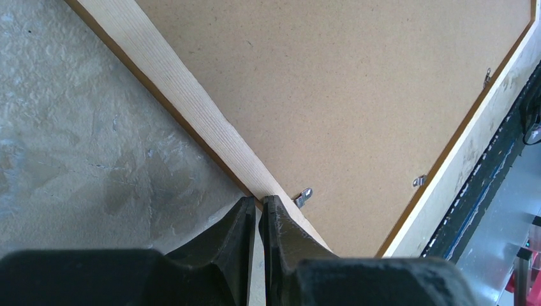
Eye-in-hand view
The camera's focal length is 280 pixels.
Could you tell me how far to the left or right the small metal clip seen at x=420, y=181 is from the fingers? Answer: 6.1 inches right
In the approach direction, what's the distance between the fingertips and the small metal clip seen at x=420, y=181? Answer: 3.3 inches
